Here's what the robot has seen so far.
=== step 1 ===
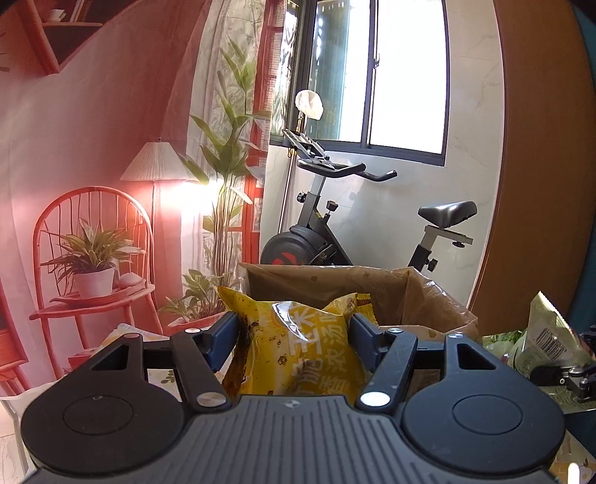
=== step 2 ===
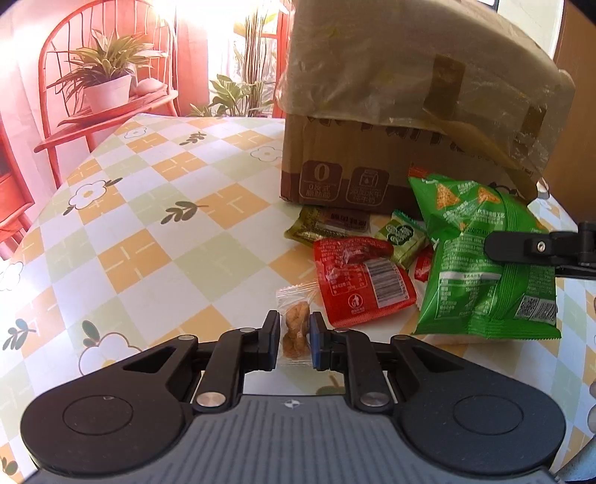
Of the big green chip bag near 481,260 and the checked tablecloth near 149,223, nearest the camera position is the big green chip bag.
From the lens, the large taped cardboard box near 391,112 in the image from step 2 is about 18.8 cm away.
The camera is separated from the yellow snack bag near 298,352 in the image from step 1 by 11.4 cm.
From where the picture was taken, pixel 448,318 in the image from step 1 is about 33.7 cm away.
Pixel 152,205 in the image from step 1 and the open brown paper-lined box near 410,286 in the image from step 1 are 76.6 cm apart.
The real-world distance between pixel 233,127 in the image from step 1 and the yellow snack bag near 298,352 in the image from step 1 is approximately 100.5 cm.
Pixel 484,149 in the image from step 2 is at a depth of 20.4 cm.
